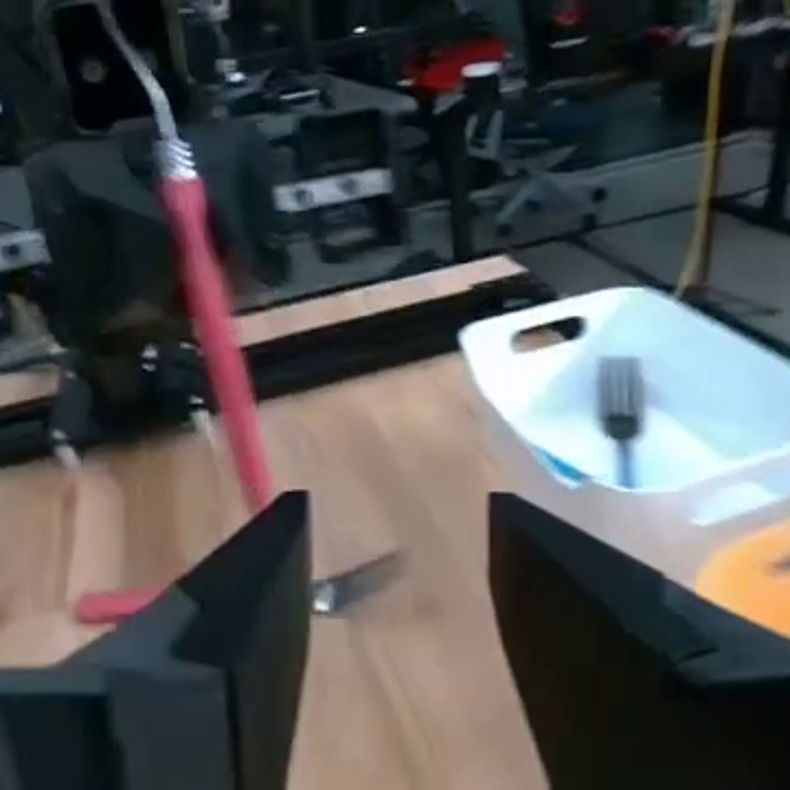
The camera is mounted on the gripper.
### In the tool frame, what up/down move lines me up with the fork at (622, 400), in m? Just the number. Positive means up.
-0.116

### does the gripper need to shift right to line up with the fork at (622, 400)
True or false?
True.

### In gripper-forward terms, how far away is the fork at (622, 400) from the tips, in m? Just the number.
0.351

